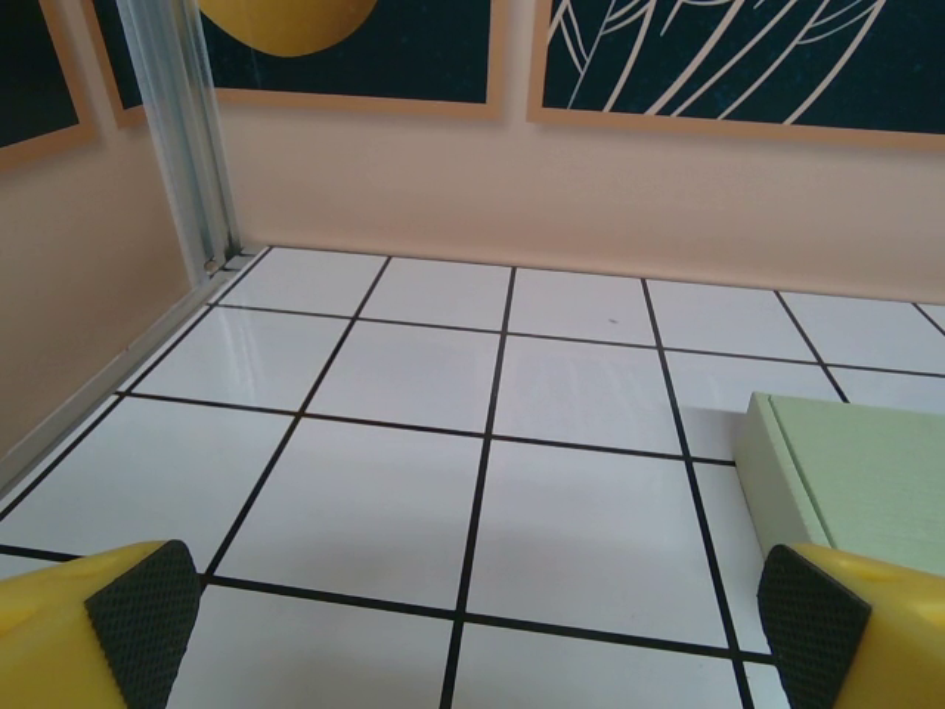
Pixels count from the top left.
lateral correction for the finished green box at <842, 476>	right
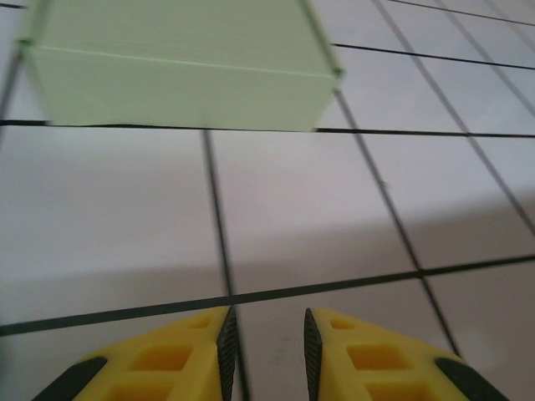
lateral correction for the pale green box at <238, 64>	left
